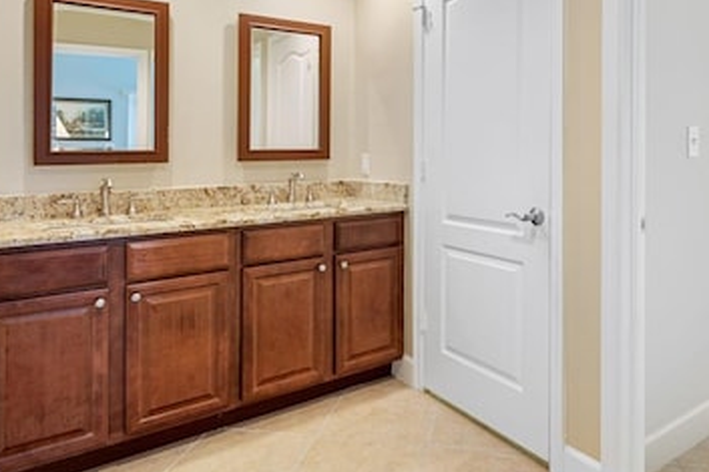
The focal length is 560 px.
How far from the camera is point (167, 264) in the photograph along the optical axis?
235 centimetres

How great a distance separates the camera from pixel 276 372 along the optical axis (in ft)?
8.70

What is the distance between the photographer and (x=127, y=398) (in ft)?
7.65

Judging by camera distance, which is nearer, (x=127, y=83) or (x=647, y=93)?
(x=647, y=93)

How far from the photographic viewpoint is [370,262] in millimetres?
2846

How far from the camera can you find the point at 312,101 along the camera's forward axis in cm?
316

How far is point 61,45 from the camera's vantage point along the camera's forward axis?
2555 mm

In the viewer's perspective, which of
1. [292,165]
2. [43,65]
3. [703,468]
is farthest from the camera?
[292,165]

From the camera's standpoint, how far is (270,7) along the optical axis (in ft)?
9.80

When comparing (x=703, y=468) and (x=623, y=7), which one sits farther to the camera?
(x=703, y=468)

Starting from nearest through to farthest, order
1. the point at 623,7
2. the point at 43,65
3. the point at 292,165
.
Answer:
the point at 623,7, the point at 43,65, the point at 292,165

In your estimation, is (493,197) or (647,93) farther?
(493,197)

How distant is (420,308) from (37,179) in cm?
183

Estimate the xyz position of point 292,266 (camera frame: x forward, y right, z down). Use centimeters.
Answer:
(264, -27, 12)

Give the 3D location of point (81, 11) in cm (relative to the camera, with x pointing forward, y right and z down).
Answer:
(257, -121, -102)

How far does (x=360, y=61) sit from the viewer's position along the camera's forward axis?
10.5 ft

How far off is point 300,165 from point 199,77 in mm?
707

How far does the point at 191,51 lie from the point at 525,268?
1.93 metres

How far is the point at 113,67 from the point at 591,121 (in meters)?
2.13

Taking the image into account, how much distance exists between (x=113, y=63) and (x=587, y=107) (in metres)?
2.11

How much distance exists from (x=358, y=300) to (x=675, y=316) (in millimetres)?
1423

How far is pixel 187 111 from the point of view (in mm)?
2860

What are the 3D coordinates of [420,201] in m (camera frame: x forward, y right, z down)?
(2.78, 0.34, -0.18)
